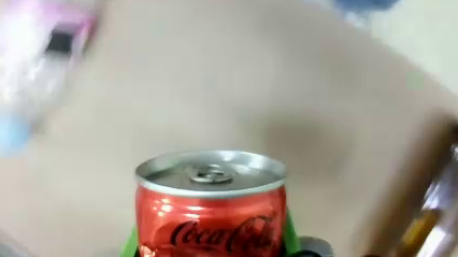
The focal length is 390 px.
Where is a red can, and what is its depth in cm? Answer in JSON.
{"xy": [211, 231], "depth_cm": 10.8}
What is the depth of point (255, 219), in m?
0.108
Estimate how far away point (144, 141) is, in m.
0.241
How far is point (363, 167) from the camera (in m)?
0.215
